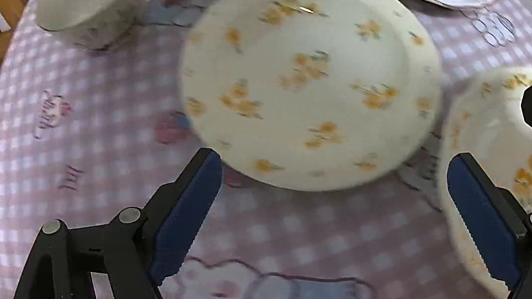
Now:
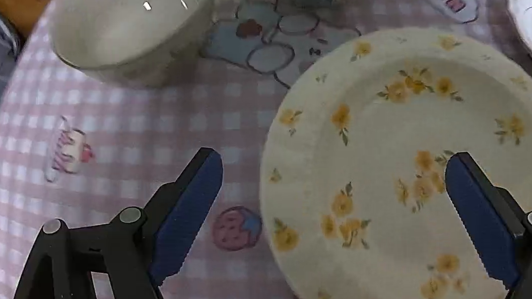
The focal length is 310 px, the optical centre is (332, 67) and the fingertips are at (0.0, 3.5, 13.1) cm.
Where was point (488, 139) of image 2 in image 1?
[352, 39]
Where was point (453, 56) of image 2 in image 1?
out of view
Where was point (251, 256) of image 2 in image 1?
[186, 145]
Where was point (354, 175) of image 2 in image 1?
[246, 73]
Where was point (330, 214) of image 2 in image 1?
[229, 96]
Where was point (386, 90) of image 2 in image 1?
[264, 16]
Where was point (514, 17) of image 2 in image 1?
out of view
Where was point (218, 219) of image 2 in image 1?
[158, 122]
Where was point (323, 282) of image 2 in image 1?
[228, 136]
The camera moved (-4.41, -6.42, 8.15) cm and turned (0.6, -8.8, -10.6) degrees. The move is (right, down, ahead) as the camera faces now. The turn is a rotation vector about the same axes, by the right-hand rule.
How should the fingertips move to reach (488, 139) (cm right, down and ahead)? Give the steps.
Match in image 1: (352, 39)
Lens distortion: too large to triangulate
Depth ~ 19.1 cm
Right of the camera ~ 10.8 cm
Down from the camera ~ 5.0 cm
From the fingertips = (right, down, depth) - fingertips = (10.8, 5.0, 19.1) - (0.0, 3.5, 13.1) = (10.8, 1.5, 6.0) cm
If I closed now, would that point be between the fingertips? no
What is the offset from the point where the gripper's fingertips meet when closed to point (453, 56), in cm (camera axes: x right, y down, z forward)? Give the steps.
Match in image 1: out of view, so can't triangulate
Depth ~ 20.3 cm
Right of the camera ~ 8.3 cm
Down from the camera ~ -0.8 cm
From the fingertips = (right, down, depth) - fingertips = (8.3, -0.8, 20.3) - (0.0, 3.5, 13.1) = (8.3, -4.3, 7.2) cm
If I closed now, would that point be between the fingertips? no
